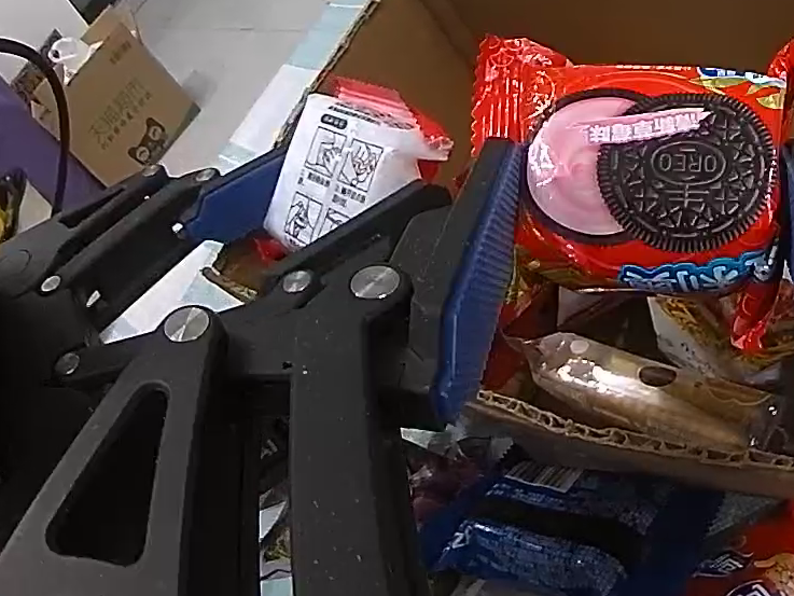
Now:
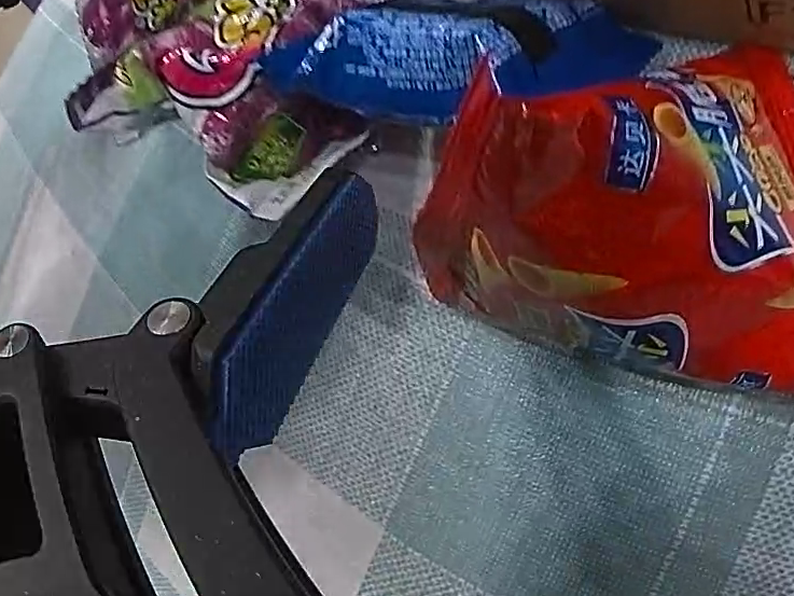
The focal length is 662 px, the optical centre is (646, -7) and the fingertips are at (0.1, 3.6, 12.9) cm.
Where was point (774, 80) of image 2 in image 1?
out of view
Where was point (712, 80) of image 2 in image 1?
[766, 576]
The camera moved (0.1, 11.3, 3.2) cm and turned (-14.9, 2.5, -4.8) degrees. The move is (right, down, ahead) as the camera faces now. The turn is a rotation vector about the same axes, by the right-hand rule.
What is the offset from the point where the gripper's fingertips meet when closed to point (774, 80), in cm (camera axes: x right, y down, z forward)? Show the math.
Match in image 1: out of view, so can't triangulate
Estimated depth ≈ 17.3 cm
Right of the camera = (x − centre x) × depth / focal length = (774 − 646) × 17.3 / 662 = 3.3 cm
Down from the camera = (y − centre y) × depth / focal length = (80 − (-7)) × 17.3 / 662 = 2.3 cm
From the fingertips = (right, down, depth) − fingertips = (3.3, 2.3, 17.3) − (0.1, 3.6, 12.9) = (3.2, -1.3, 4.4) cm
Is that point where the fingertips would close? no
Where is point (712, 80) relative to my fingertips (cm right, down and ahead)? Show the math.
Match in image 1: (766, 576)
Lens distortion: too large to triangulate
Estimated depth ≈ 14.7 cm
Right of the camera = (x − centre x) × depth / focal length = (712 − 646) × 14.7 / 662 = 1.5 cm
Down from the camera = (y − centre y) × depth / focal length = (80 − (-7)) × 14.7 / 662 = 1.9 cm
From the fingertips = (right, down, depth) − fingertips = (1.5, 1.9, 14.7) − (0.1, 3.6, 12.9) = (1.4, -1.7, 1.8) cm
Is that point where the fingertips would close? no
